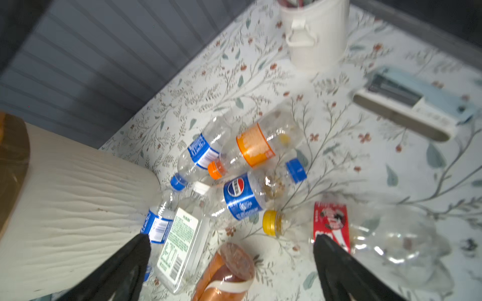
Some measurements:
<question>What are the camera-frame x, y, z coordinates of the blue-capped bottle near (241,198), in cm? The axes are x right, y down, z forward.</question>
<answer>(1.3, 6.5, 22.7)</answer>
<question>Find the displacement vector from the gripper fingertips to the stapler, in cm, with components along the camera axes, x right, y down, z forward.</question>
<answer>(21.3, -9.2, 9.5)</answer>
